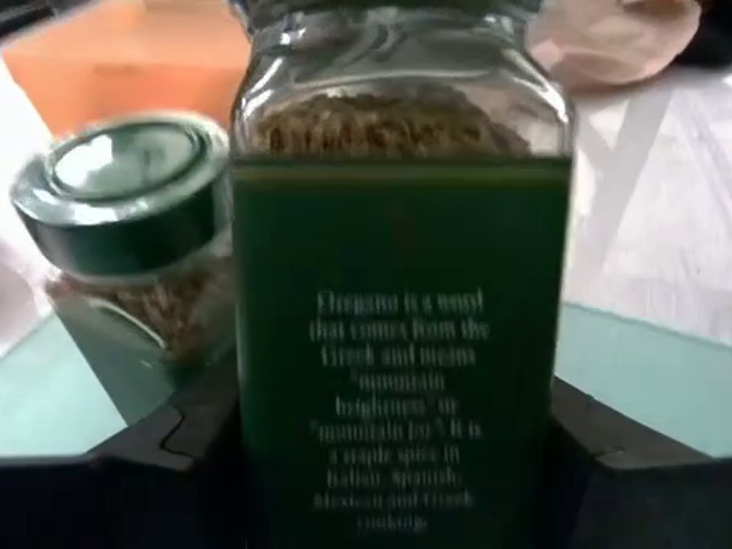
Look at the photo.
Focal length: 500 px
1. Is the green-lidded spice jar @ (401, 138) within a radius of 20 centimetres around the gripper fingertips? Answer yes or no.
Yes.
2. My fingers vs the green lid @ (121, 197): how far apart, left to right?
Left by 1.9 inches.
